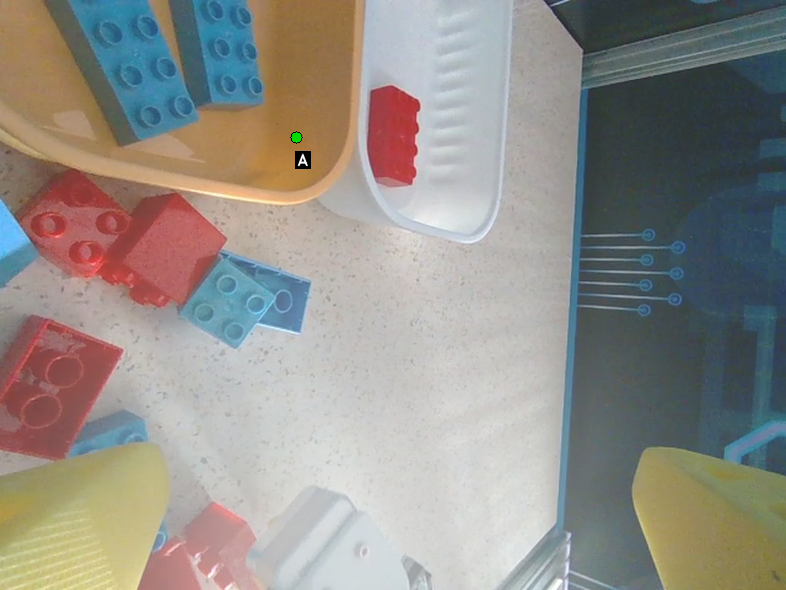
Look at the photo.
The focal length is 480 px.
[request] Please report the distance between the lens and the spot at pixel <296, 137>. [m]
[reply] Roughly 0.255 m
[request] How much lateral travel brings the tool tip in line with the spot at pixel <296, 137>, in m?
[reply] Left by 0.056 m
